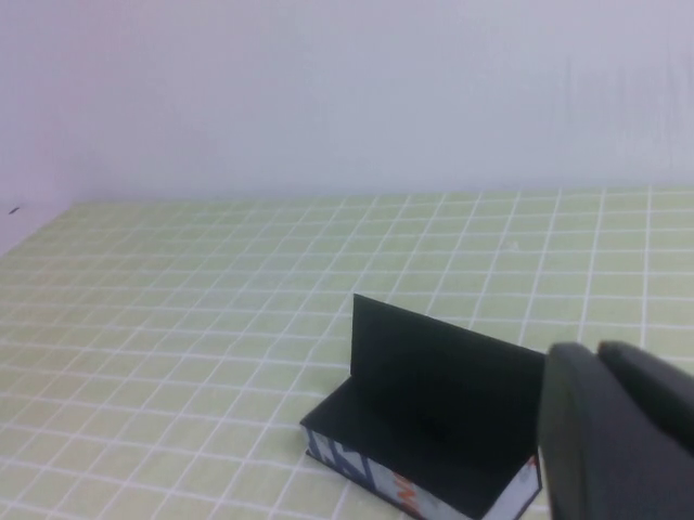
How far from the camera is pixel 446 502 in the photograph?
0.425 metres

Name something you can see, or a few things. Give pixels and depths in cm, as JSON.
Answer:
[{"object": "case", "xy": [434, 402], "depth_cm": 47.7}]

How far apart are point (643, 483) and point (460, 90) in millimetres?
756

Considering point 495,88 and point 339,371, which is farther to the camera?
point 495,88

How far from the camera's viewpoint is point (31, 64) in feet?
3.344

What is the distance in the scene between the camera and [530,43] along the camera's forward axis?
2.373 feet

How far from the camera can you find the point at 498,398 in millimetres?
442

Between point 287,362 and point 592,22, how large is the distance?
0.472 m

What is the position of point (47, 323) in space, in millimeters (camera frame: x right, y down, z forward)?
(-389, 65, 867)

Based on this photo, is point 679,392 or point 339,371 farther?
point 339,371

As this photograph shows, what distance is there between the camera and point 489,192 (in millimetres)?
862

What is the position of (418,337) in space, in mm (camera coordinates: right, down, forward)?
(53, 46, 478)

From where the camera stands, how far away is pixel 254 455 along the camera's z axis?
566mm

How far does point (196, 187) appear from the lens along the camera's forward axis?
1.044 metres

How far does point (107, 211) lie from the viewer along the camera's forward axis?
3.781 feet

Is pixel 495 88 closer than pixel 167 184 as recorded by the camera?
Yes

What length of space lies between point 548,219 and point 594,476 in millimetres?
735

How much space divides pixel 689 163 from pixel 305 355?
1.551ft
